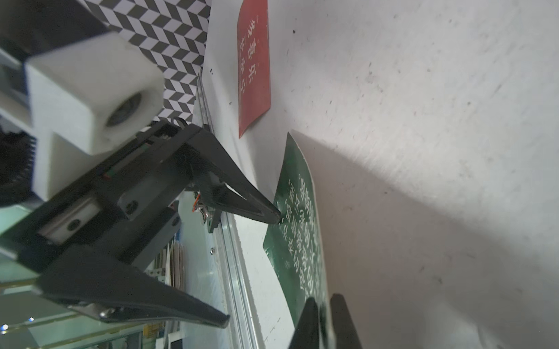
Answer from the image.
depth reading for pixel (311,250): 0.12 meters
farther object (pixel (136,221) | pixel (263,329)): pixel (263,329)
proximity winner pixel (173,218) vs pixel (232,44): pixel (173,218)
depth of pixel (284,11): 0.19 meters
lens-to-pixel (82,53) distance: 0.08 meters
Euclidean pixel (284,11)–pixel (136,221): 0.19 meters
